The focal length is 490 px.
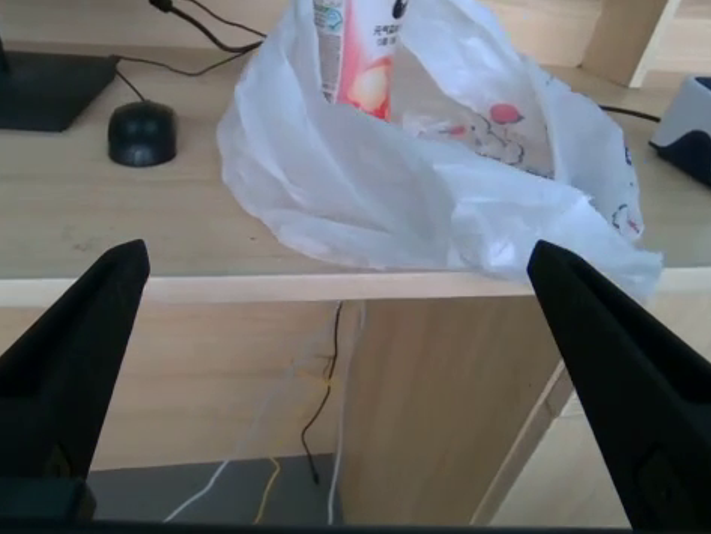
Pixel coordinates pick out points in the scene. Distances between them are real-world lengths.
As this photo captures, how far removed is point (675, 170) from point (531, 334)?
20.7cm

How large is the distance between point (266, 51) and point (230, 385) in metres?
0.809

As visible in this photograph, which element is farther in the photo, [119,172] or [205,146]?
[205,146]

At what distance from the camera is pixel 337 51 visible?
0.327 metres

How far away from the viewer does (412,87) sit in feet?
1.518

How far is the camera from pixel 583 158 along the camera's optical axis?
0.362 metres

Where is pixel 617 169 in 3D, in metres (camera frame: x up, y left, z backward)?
(0.067, -0.178, -0.354)

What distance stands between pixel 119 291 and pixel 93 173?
27.7cm

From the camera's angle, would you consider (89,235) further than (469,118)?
No

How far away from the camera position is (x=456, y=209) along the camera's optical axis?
19.5 centimetres

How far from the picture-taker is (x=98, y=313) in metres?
0.095

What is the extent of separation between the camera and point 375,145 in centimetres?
23.9

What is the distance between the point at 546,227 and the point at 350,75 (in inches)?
7.45

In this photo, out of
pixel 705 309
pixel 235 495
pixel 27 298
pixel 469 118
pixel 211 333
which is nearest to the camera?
pixel 27 298

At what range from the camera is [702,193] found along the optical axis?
0.437 m

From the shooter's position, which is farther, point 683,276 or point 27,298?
point 683,276

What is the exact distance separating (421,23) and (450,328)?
315mm

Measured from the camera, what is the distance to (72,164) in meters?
0.342

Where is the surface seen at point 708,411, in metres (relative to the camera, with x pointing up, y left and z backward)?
(-0.023, -0.056, -0.083)

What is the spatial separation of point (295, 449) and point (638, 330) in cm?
115.1

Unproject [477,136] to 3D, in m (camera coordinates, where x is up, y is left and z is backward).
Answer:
(0.118, -0.108, -0.455)

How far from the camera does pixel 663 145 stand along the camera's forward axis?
1.577 feet

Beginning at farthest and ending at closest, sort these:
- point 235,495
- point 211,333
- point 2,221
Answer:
point 235,495 → point 211,333 → point 2,221
